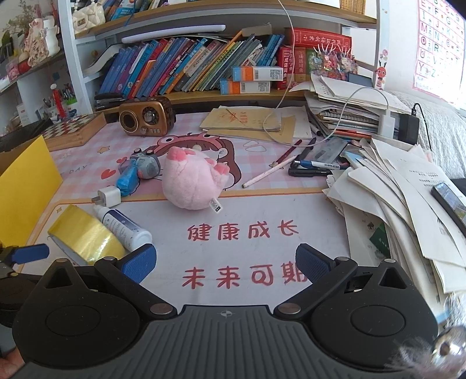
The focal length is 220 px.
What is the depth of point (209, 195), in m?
0.269
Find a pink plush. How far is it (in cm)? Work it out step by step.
Pixel: (193, 178)
Edges: (163, 171), (223, 188)
Span in pixels = sqrt((223 - 163)**2 + (188 - 171)**2) = 62 px
Actual span ~ 7.8 cm
Depth = focal length * actual span / span in pixels = 220 * 7.8 / 62 = 27.7 cm
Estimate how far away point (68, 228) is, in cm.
18.0
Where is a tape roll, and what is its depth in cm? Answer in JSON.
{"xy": [78, 233], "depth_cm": 18.0}
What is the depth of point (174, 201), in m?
0.272
